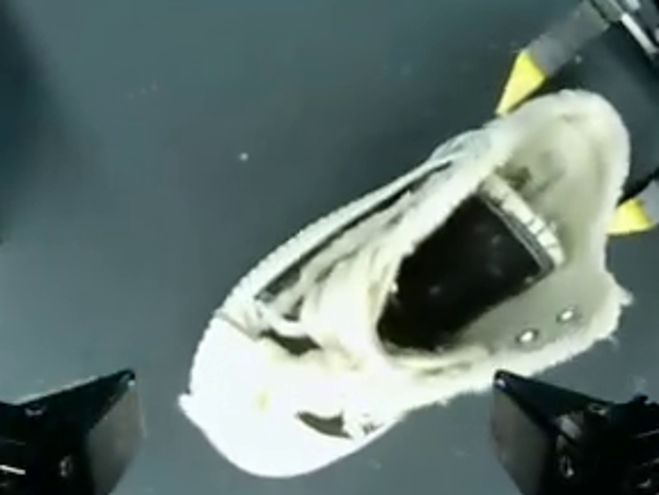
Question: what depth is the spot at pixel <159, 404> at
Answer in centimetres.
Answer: 24.3 centimetres

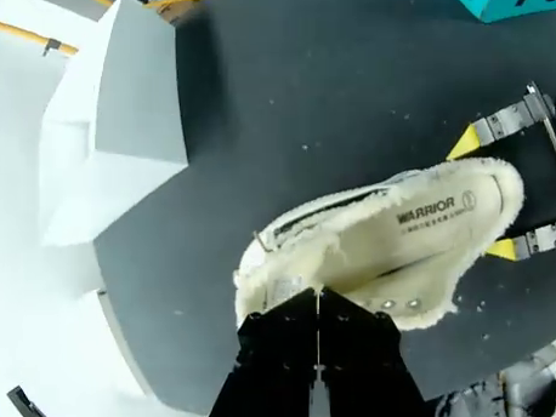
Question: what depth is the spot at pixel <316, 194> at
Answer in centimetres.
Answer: 25.1 centimetres

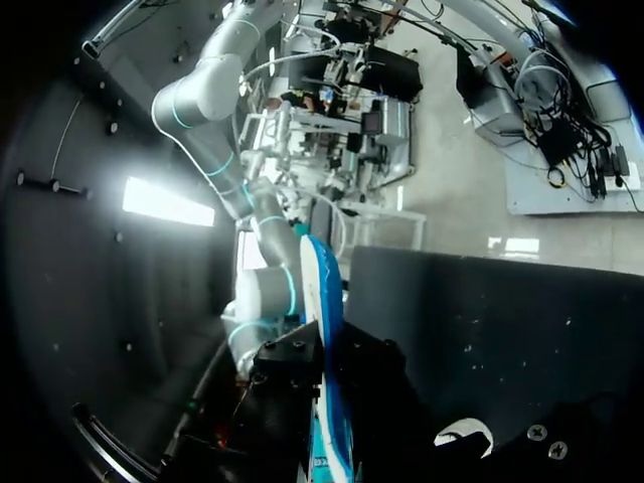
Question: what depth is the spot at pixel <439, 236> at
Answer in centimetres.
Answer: 129.7 centimetres

